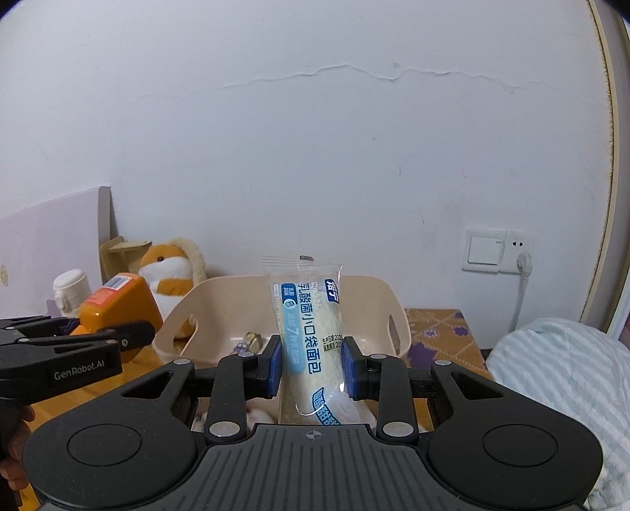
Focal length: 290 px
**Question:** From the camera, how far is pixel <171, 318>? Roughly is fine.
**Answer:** Roughly 36 cm from the viewpoint.

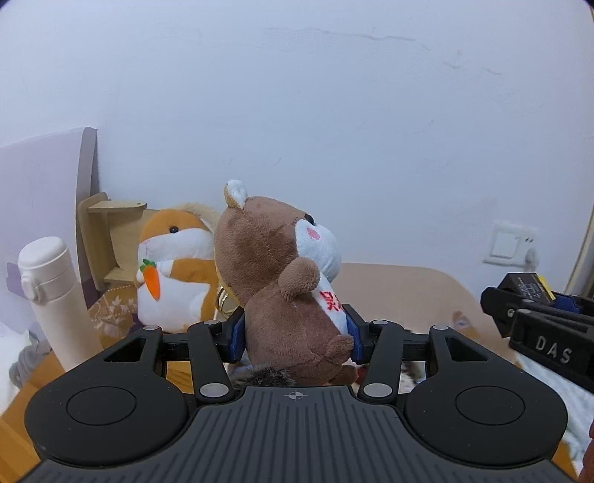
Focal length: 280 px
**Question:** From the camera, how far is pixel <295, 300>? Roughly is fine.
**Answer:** Roughly 11 cm from the viewpoint.

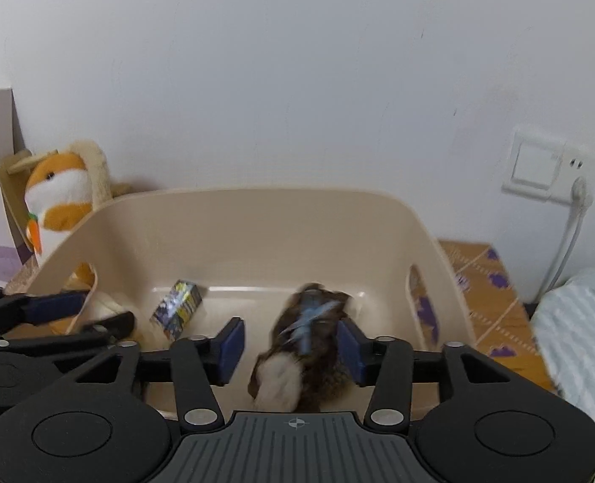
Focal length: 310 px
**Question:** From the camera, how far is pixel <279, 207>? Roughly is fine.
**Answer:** Roughly 29 cm from the viewpoint.

